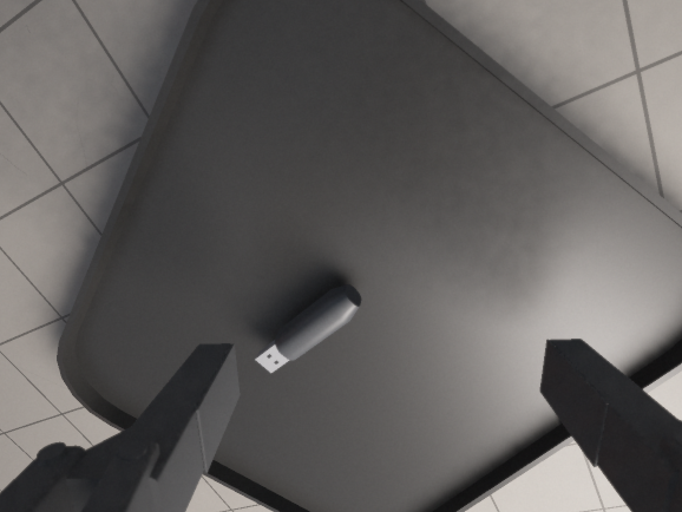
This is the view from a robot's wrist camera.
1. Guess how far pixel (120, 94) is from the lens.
The camera is 13.1 centimeters from pixel (120, 94).
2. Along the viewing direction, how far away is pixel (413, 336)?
I'd estimate 15.0 centimeters.
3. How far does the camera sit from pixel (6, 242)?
It's about 16.3 centimeters away.
